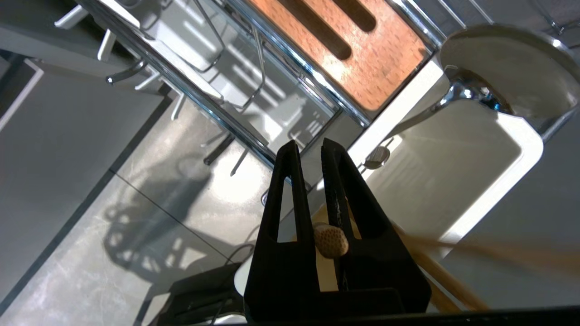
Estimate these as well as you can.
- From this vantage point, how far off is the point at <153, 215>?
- 77.2 centimetres
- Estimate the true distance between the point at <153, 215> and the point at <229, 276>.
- 25.4 centimetres
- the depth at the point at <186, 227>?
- 77.5 centimetres
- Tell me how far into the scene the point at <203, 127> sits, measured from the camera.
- 71.8 centimetres
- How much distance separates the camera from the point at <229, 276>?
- 76.9 centimetres
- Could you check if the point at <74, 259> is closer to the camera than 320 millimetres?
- no
